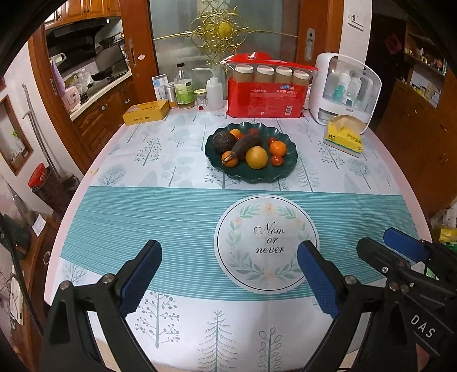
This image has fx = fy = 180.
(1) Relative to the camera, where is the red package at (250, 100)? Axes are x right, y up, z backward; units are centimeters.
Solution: (7.3, 30.6, -51.2)
